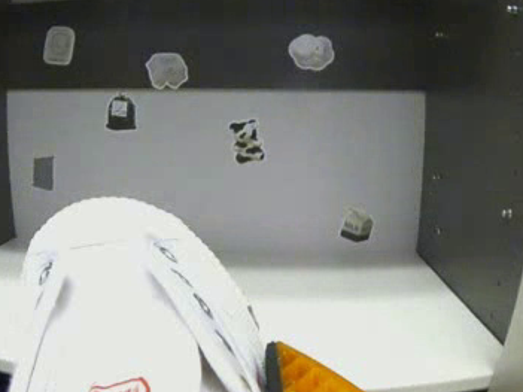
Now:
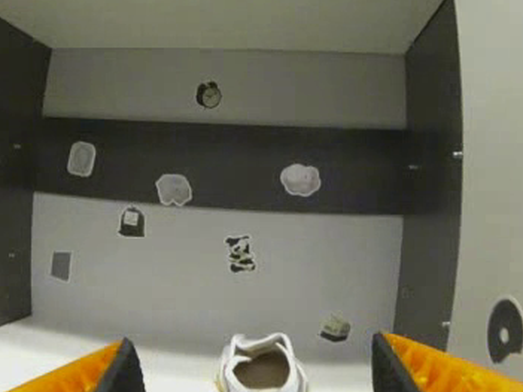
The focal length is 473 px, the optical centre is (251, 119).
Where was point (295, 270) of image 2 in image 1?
[310, 157]
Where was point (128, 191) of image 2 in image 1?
[115, 78]
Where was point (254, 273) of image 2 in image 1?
[263, 163]
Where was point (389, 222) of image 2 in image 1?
[411, 99]
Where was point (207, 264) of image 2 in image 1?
[210, 156]
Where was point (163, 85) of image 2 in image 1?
out of view
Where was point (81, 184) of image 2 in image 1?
[60, 75]
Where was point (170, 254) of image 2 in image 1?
[167, 147]
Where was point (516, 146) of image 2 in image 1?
out of view
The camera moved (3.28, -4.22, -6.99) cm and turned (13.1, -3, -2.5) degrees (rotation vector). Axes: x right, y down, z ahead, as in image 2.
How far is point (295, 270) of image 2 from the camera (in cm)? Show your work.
In image 1: (310, 157)
Lens distortion: too large to triangulate
Depth by eye ≈ 60.3 cm
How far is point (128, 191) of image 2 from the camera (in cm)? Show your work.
In image 1: (115, 78)
Lens distortion: too large to triangulate
Depth by eye ≈ 63.5 cm
